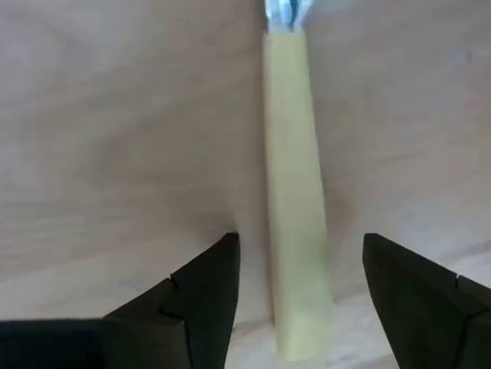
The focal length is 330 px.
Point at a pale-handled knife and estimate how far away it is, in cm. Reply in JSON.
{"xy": [296, 236], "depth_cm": 10.3}
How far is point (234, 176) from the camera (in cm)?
9.4
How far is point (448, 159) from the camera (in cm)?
10.5
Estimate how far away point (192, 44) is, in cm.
7.6
